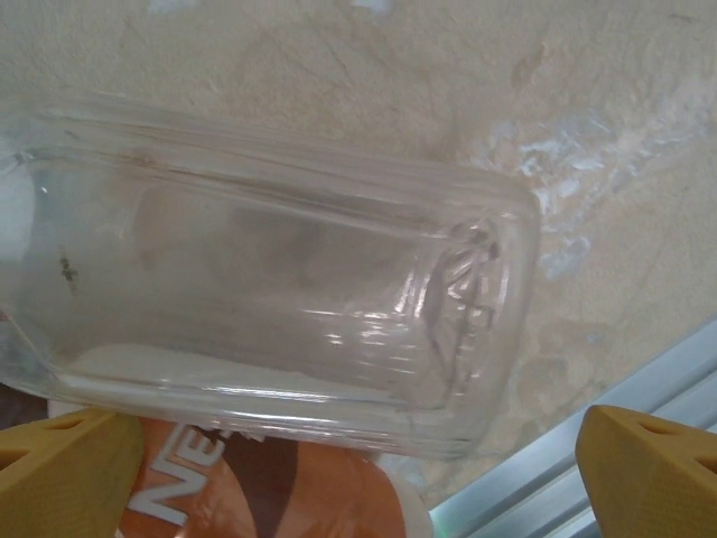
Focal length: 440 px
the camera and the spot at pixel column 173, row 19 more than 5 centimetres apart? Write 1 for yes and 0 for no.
1
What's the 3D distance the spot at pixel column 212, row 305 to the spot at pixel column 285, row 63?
7.5 centimetres
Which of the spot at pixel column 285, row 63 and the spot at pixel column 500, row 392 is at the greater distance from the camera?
the spot at pixel column 500, row 392
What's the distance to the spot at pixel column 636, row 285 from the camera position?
16.1 centimetres
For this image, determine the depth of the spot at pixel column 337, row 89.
12.4 centimetres
